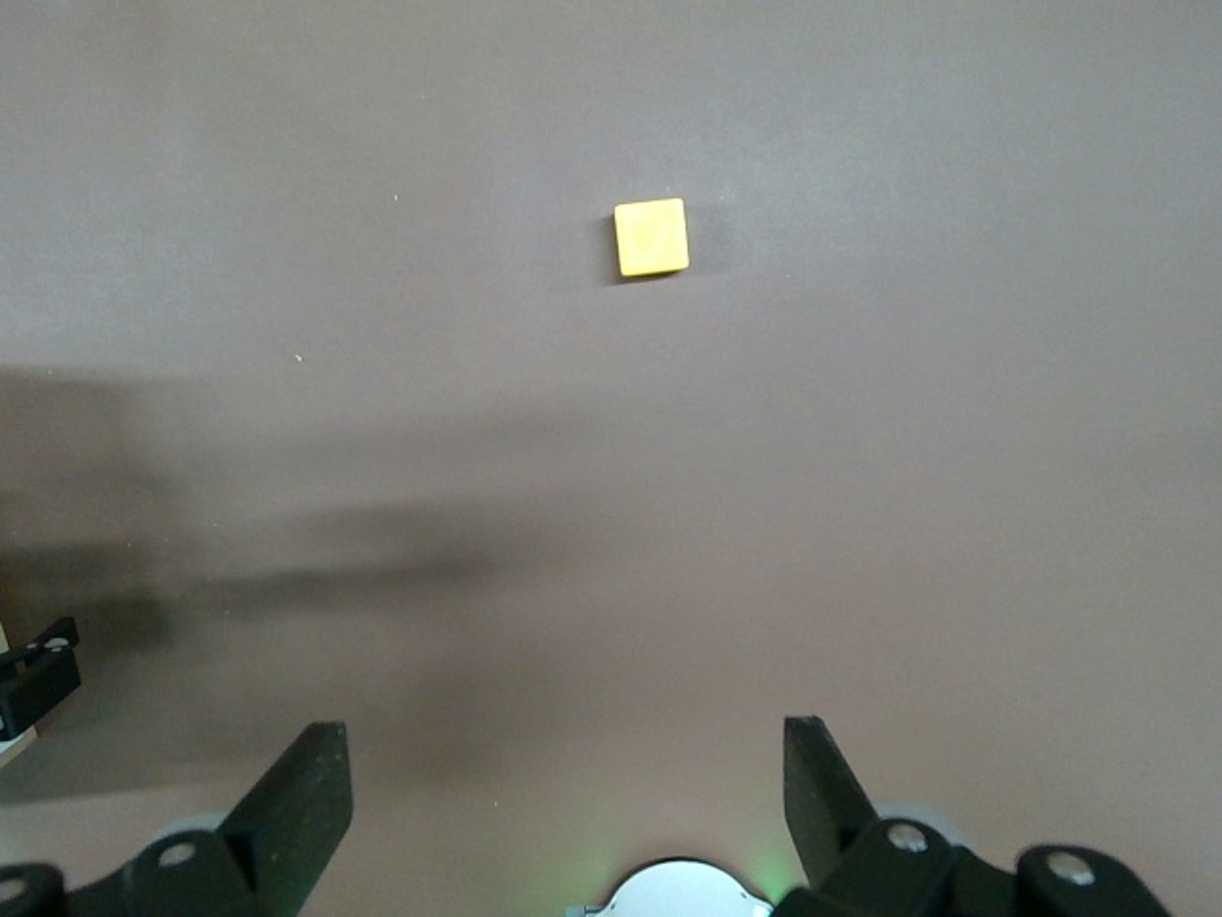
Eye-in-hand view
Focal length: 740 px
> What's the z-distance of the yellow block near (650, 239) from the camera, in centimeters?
About 53.5 cm
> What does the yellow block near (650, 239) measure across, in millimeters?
About 52 mm
